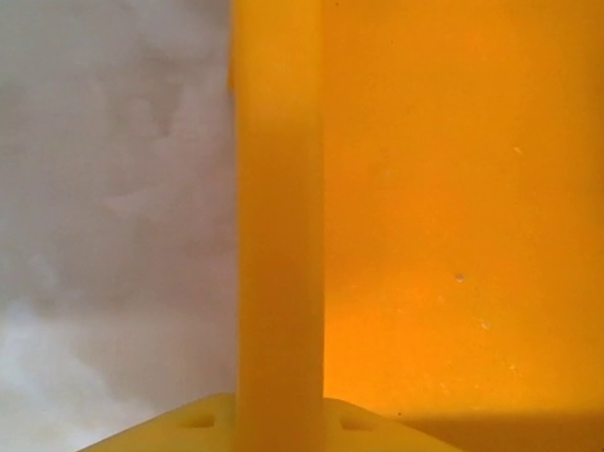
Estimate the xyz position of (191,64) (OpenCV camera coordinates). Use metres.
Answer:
(-0.029, -0.042, 0.138)

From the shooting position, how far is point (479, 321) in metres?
0.146

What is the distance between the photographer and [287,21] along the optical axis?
62 mm

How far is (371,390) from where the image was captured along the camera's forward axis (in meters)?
0.136

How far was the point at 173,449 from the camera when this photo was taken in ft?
0.230

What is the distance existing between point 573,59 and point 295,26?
124 mm

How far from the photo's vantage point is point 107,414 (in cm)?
13.3

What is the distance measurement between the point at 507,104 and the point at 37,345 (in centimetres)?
14.0

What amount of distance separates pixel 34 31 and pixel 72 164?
35 mm

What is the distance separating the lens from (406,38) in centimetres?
14.7

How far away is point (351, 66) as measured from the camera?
144 millimetres

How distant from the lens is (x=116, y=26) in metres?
0.135

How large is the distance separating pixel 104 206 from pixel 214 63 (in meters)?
0.047

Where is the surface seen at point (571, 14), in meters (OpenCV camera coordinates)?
(0.077, -0.061, 0.157)

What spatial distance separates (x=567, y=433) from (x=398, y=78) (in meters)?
0.108

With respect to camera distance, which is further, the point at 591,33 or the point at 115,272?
the point at 591,33

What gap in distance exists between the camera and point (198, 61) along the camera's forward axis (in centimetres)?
13.8

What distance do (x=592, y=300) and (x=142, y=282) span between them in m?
0.123

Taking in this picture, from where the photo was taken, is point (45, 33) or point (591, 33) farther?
point (591, 33)

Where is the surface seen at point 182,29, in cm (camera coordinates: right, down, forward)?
(-3.1, -5.1, 13.7)
